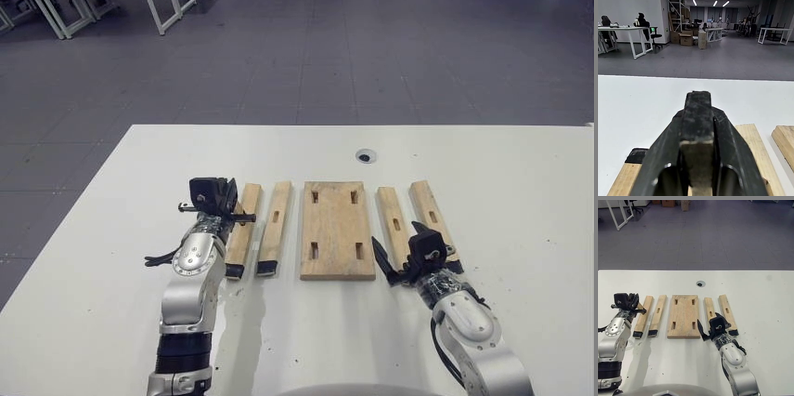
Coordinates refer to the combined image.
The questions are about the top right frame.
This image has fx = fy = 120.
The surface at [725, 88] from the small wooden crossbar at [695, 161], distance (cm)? 27.6 centimetres.
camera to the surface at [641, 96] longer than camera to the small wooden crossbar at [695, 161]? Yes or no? Yes.
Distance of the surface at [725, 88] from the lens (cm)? 31.8 centimetres.
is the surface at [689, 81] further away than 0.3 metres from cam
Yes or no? Yes.
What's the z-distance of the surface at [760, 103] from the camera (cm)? 26.1 centimetres.
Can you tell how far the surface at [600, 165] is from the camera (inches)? 6.0 inches.
